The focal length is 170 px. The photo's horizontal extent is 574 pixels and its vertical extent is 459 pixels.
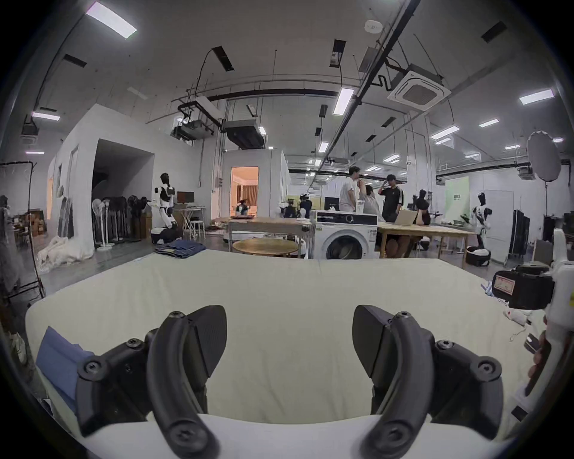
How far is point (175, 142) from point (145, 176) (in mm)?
1545

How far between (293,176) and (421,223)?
7505 millimetres

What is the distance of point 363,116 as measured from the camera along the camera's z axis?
6.04 m

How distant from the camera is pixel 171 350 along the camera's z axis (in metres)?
0.06

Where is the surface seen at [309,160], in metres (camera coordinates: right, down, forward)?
(1.195, -3.796, 8.699)

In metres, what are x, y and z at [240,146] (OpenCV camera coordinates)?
(-1.760, -3.137, 5.742)

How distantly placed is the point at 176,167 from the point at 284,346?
5974 millimetres

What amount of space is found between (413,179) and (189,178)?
27.693 feet

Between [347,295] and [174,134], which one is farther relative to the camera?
[174,134]

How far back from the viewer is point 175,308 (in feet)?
1.28

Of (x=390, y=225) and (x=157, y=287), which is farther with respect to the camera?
(x=390, y=225)

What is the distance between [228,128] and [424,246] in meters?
6.57

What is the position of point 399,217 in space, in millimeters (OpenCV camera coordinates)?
(1304, -139, 1708)

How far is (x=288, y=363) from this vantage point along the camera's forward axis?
269 millimetres

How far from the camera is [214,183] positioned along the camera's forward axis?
577.5 centimetres

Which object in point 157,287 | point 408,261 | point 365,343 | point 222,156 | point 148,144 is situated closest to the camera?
point 365,343

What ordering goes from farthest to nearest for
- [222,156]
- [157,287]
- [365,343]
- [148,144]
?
[222,156]
[148,144]
[157,287]
[365,343]

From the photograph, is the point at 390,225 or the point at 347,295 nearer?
the point at 347,295

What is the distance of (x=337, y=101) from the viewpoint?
123.16 inches

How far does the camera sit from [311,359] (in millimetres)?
282

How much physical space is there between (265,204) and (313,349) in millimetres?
6274

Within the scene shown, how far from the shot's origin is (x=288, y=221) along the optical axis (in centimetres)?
163.4

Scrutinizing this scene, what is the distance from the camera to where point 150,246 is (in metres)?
2.88
